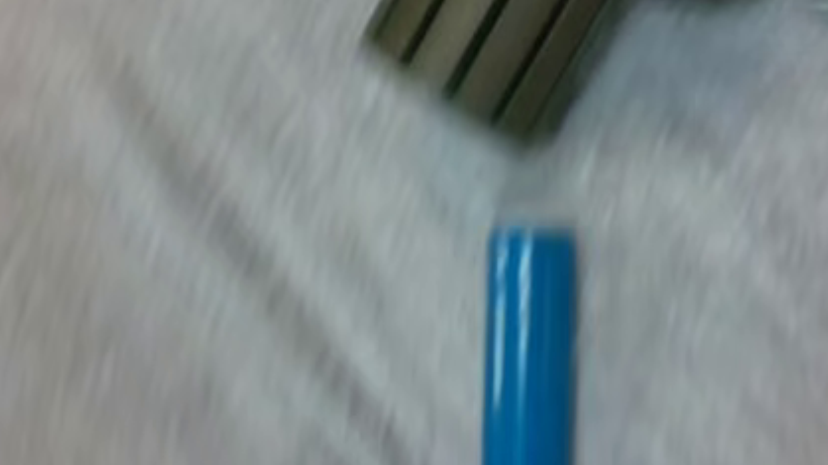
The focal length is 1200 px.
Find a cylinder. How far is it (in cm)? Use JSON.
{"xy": [529, 378], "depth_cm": 24.3}
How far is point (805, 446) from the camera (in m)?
0.232
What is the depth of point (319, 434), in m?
0.279
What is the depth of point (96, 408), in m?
0.307
